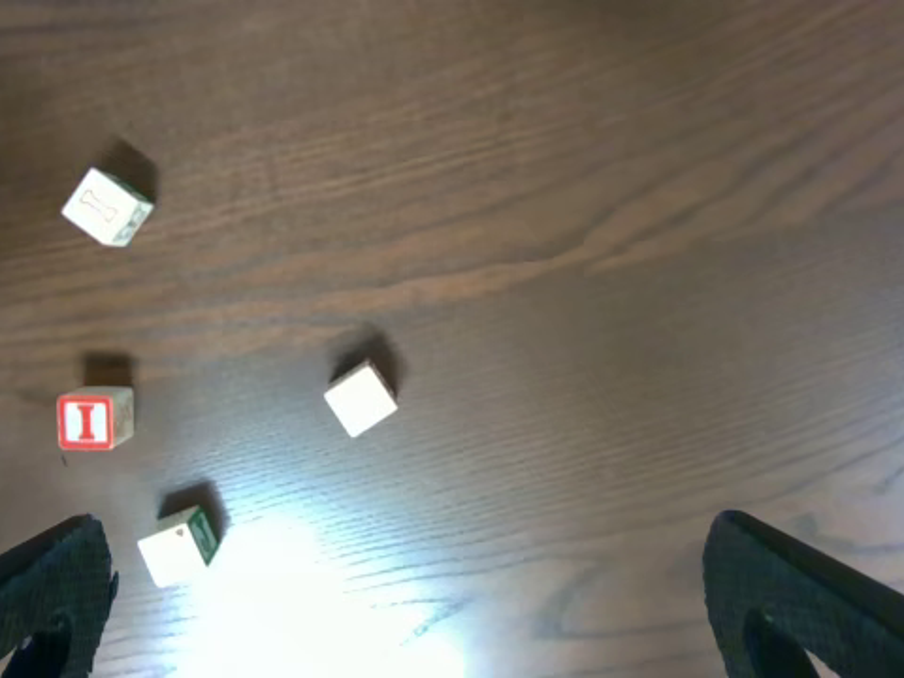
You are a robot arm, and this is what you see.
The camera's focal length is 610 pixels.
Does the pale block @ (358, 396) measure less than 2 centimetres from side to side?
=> No.
